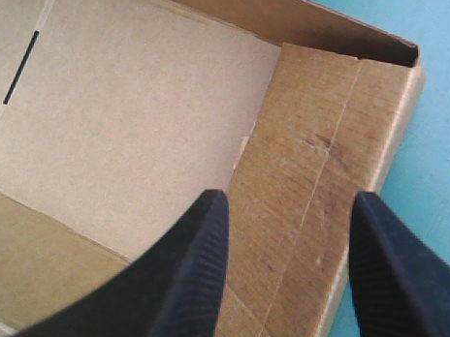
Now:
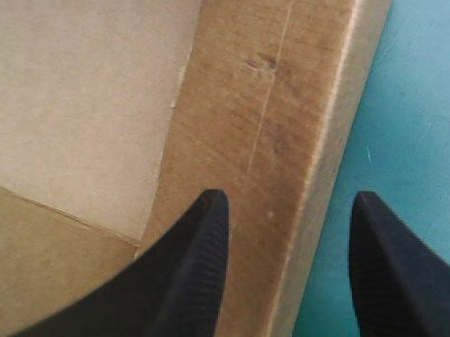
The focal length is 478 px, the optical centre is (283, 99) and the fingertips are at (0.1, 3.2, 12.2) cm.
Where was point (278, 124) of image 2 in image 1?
[330, 191]
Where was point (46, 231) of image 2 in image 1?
[101, 266]
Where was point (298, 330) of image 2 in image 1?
out of view
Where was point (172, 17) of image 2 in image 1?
[231, 92]
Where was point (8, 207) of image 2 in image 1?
[68, 241]
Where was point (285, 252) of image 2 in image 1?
[329, 291]
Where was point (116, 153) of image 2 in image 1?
[168, 203]
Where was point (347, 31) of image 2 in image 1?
[391, 127]
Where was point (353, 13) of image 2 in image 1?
[397, 114]
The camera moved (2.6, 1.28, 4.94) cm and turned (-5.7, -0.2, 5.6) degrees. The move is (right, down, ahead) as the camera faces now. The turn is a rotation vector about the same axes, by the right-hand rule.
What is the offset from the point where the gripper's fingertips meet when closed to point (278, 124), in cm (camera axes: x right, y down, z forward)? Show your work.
Match in image 1: (330, 191)
Lens distortion: small
Without the rotation = (330, 191) rotated by (5.7, 0.2, -5.6) degrees = (337, 138)
Disparity in x = 337 − 278 = 59 px
Pixels from centre = 337 − 283 = 54 px
Depth = (focal length × move right − pixels from centre × move ahead) / disparity = (478 × 2.6 − 54 × 4.94) / 59 = (1242.8 − 266.76) / 59 = 976.04 / 59 = 16.5 cm
Right of the camera = (x − centre x) × depth / focal length = (278 − 283) × 16.5 / 478 = -0.2 cm
Down from the camera = (y − centre y) × depth / focal length = (124 − 99) × 16.5 / 478 = 0.9 cm
Offset = (right, down, depth) − fingertips = (-0.2, 0.9, 16.5) − (0.1, 3.2, 12.2) = (-0.3, -2.3, 4.3) cm
Would closing now pinch that exact spot? no
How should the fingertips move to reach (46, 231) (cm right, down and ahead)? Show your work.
Match in image 1: (101, 266)
Lens distortion: small
Without the rotation = (101, 266) rotated by (5.7, 0.2, -5.6) degrees = (123, 230)
Disparity in x = 123 − 46 = 77 px
Pixels from centre = 123 − 283 = -160 px
Depth = (focal length × move right − pixels from centre × move ahead) / disparity = (478 × 2.6 − (-160) × 4.94) / 77 = (1242.8 − (-790.4)) / 77 = 2033.2 / 77 = 26.4 cm
Right of the camera ≈ -12.9 cm
Down from the camera ≈ 7.2 cm
Offset = (right, down, depth) − fingertips = (-12.9, 7.2, 26.4) − (0.1, 3.2, 12.2) = (-13.0, 4.0, 14.2) cm
Would closing now pinch that exact spot? no
